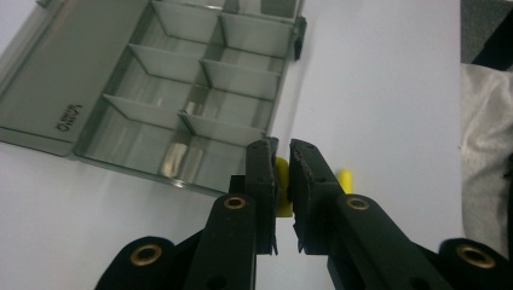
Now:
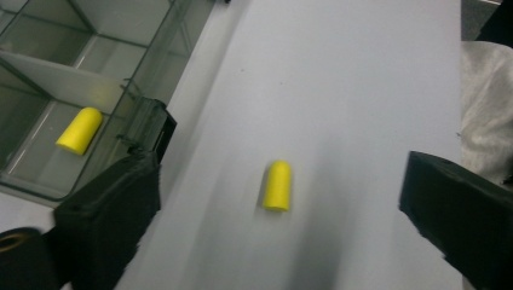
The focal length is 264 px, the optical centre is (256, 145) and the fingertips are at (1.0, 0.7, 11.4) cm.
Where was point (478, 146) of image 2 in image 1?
[481, 149]
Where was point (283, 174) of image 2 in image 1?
[349, 178]
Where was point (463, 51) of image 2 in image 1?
[466, 74]
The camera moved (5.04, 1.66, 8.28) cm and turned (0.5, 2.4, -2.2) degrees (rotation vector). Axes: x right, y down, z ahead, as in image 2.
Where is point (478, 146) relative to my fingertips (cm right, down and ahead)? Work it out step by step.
Same point in image 1: (481, 149)
Lens distortion: small
With the camera's turn undone = (481, 149) rotated by (-0.5, -2.4, 2.2) degrees = (462, 159)
Parallax in x = 462 − 478 = -16 px
Pixels from centre = 462 − 256 = 206 px
Depth = (focal length × move right − pixels from centre × move ahead) / parallax = (264 × 5.04 − 206 × 8.28) / (-16) = (1330.56 − 1705.68) / (-16) = -375.12 / (-16) = 23.4 cm
Right of the camera ≈ 20.0 cm
Down from the camera ≈ 0.2 cm
Offset = (right, down, depth) − fingertips = (20.0, 0.2, 23.4) − (1.0, 0.7, 11.4) = (19.0, -0.5, 12.0) cm
Would closing now pinch that exact spot? no
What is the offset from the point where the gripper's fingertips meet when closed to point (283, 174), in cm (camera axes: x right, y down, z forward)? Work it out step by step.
Same point in image 1: (349, 178)
Lens distortion: small
With the camera's turn undone = (349, 178) rotated by (-0.5, -2.4, 2.2) degrees = (335, 183)
Parallax in x = 335 − 283 = 52 px
Pixels from centre = 335 − 256 = 79 px
Depth = (focal length × move right − pixels from centre × move ahead) / parallax = (264 × 5.04 − 79 × 8.28) / 52 = (1330.56 − 654.12) / 52 = 676.44 / 52 = 13.0 cm
Right of the camera = (x − centre x) × depth / focal length = (283 − 256) × 13.0 / 264 = 1.3 cm
Down from the camera = (y − centre y) × depth / focal length = (174 − 145) × 13.0 / 264 = 1.4 cm
Offset = (right, down, depth) − fingertips = (1.3, 1.4, 13.0) − (1.0, 0.7, 11.4) = (0.3, 0.7, 1.6) cm
Would closing now pinch that exact spot? maybe
